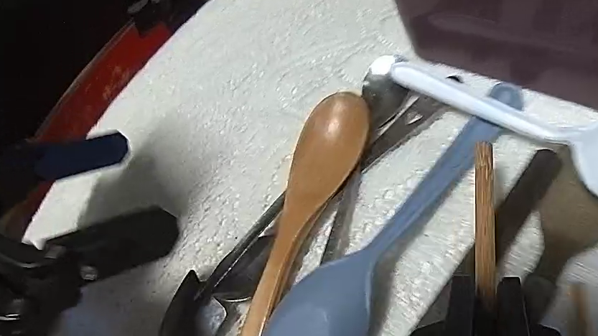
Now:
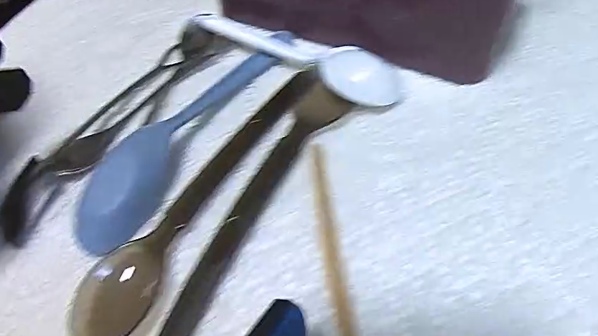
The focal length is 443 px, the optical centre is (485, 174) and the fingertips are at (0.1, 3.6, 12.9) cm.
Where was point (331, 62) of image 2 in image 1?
[587, 147]
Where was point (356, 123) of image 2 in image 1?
out of view
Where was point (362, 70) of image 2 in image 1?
out of view
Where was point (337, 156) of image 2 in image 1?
out of view
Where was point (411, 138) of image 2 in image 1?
out of view
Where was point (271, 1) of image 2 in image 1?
[479, 33]
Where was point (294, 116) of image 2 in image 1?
[543, 232]
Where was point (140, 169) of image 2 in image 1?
[337, 324]
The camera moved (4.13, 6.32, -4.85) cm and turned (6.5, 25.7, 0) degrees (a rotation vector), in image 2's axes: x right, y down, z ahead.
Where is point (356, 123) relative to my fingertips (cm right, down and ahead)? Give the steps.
Match in image 1: out of view, so can't triangulate
Estimated depth ≈ 20.0 cm
Right of the camera ≈ -6.0 cm
Down from the camera ≈ -2.4 cm
From the fingertips = (right, down, depth) - fingertips = (-6.0, -2.4, 20.0) - (0.1, 3.6, 12.9) = (-6.1, -6.0, 7.1) cm
Would closing now pinch that exact spot? no
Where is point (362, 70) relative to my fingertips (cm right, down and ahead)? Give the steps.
Match in image 1: out of view, so can't triangulate
Estimated depth ≈ 20.7 cm
Right of the camera ≈ -6.0 cm
Down from the camera ≈ -5.1 cm
From the fingertips = (right, down, depth) - fingertips = (-6.0, -5.1, 20.7) - (0.1, 3.6, 12.9) = (-6.1, -8.7, 7.8) cm
Would closing now pinch that exact spot? no
